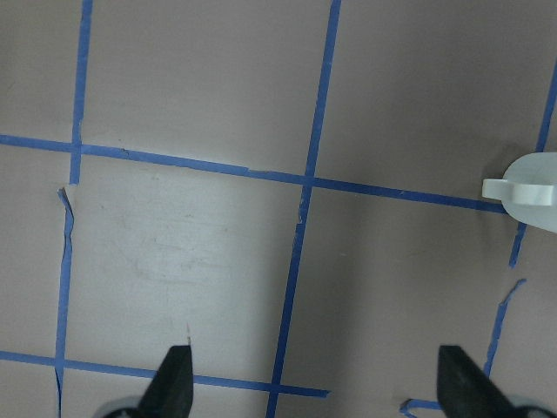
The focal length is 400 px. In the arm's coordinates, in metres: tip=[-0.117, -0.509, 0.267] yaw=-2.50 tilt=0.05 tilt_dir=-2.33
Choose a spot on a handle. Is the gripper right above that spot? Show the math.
Handle: pixel (533, 195)
Where the gripper would land: (282, 237)
Offset right in the picture ≈ 0.218 m
Offset up in the picture ≈ 0.046 m
Picture right, in the arm's axes = (cos(yaw), sin(yaw)) = (cos(-2.50), sin(-2.50)) = (-0.801, -0.598)
Picture up, in the arm's axes = (-sin(yaw), cos(yaw)) = (0.598, -0.801)
Move = offset right × picture right + offset up × picture up = 0.218 × (-0.801, -0.598) + 0.046 × (0.598, -0.801) = (-0.147, -0.167) m
New position = tip + move = (-0.117, -0.509) + (-0.147, -0.167) = (-0.264, -0.676) m
Distance to move = √((-0.147)² + (-0.167)²) = 0.222 m
Lined up (within 0.02 m)? 0.222 ≥ 0.02, so no
